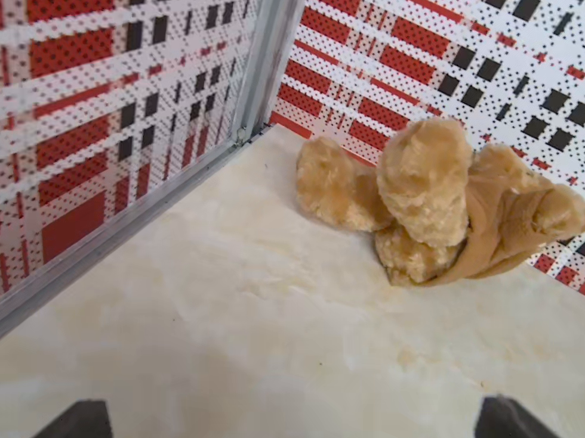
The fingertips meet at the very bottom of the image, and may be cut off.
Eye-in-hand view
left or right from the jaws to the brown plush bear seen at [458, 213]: Right
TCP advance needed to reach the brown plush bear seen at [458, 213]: 21.4 cm
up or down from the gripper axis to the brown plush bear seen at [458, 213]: Down
